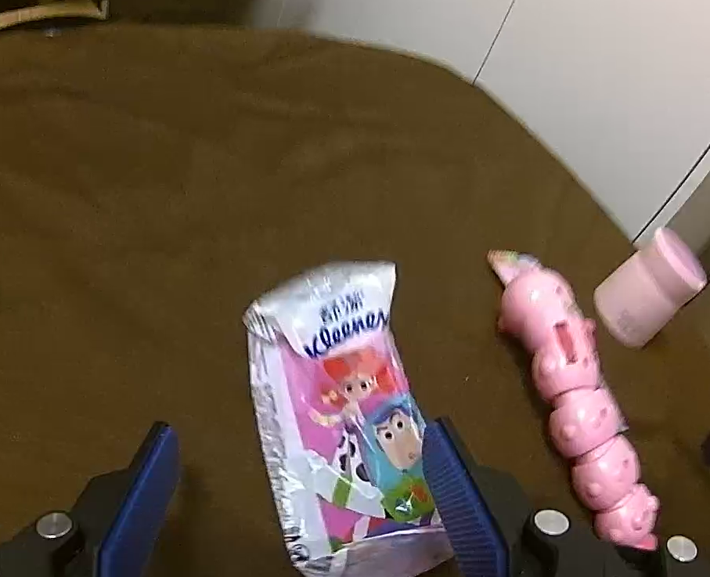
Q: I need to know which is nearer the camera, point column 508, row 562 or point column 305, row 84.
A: Point column 508, row 562
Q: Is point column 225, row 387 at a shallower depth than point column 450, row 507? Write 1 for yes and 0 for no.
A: 0
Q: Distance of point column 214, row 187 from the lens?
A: 21.4 centimetres
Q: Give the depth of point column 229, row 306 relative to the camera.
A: 17.5 centimetres
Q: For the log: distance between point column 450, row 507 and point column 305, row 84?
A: 30.1 centimetres
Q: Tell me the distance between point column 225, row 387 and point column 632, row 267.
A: 25.7 centimetres
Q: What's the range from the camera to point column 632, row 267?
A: 27.2 centimetres
